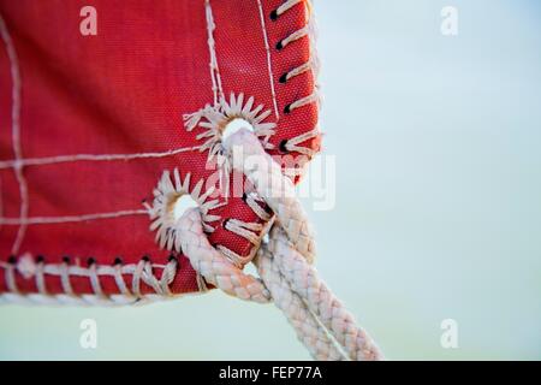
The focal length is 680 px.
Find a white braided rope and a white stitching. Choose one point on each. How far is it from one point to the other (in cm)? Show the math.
White braided rope: at (279, 264), depth ≈ 21.8 cm
White stitching: at (170, 200), depth ≈ 22.4 cm
Offset across the image ≈ 4.1 cm
Depth offset = 22.4 - 21.8 = 0.6 cm
Straight-line distance = sqrt(offset across the image^2 + depth offset^2) = sqrt(4.1^2 + 0.6^2) = 4.1 cm
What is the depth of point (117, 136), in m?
0.227
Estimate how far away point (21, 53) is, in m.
0.221
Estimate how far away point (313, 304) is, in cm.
21.3
